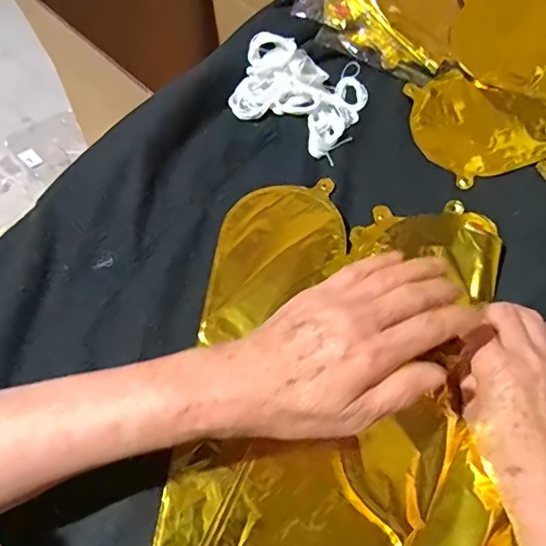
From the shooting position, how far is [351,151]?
1.625 feet

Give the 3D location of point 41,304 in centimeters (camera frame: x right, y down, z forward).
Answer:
(-18.5, 2.5, 41.6)

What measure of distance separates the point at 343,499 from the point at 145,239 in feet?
0.85

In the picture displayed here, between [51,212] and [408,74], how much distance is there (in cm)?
37.8

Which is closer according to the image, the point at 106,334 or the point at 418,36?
the point at 106,334

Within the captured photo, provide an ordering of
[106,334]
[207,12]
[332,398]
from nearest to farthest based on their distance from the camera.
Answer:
[332,398]
[106,334]
[207,12]

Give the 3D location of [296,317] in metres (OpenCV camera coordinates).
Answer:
(0.015, 0.027, 0.320)

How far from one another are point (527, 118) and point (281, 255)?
0.928 ft

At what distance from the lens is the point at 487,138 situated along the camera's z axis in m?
0.50

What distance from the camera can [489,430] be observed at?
34.5 cm

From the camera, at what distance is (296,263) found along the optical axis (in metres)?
0.44

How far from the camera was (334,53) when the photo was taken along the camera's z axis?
545 millimetres

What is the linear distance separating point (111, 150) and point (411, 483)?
37.6cm

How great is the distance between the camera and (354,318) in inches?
12.13

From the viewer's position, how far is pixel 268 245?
45.0 cm

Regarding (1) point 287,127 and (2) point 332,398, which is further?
(1) point 287,127

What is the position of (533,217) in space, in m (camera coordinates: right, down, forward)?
(0.239, -0.051, 0.477)

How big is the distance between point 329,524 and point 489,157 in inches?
14.08

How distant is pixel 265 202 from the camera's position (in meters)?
0.47

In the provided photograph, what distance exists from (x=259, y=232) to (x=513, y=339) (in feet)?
0.72

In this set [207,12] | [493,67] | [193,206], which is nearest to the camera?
[193,206]

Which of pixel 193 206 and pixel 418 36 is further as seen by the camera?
pixel 418 36

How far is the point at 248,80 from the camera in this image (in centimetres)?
50.6
